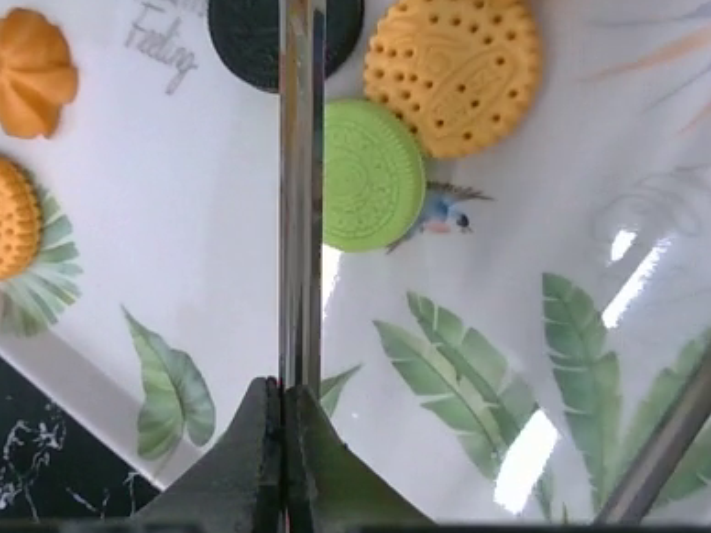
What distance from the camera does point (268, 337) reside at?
237 millimetres

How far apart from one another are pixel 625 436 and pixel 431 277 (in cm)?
7.1

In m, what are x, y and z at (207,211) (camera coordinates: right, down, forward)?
(-0.049, -0.018, 0.236)

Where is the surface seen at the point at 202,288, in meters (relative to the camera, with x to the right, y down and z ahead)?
(-0.052, 0.008, 0.241)

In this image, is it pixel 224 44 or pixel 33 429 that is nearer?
pixel 224 44

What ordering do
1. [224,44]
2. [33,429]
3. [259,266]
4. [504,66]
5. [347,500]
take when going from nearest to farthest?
[347,500] → [504,66] → [224,44] → [259,266] → [33,429]

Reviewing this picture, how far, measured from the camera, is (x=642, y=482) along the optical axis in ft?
0.685

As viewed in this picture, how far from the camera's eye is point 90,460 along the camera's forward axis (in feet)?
0.904

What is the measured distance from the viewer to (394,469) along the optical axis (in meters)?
0.231

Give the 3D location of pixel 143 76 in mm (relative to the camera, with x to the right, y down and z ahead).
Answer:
(-70, -63, 235)

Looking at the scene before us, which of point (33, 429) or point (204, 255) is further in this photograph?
point (33, 429)

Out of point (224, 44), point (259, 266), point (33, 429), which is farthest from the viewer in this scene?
point (33, 429)

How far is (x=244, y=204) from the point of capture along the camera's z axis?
0.760ft

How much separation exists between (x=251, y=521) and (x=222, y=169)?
171mm

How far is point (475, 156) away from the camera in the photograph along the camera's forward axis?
20.9 centimetres

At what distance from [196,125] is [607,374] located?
0.146 meters

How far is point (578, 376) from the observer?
210 mm

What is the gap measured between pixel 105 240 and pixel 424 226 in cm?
11.4

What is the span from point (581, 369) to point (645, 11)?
0.096 m

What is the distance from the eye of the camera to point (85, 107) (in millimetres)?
244

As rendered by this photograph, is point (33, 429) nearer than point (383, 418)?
No

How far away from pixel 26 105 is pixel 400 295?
0.142 m

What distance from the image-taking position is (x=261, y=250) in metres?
0.232
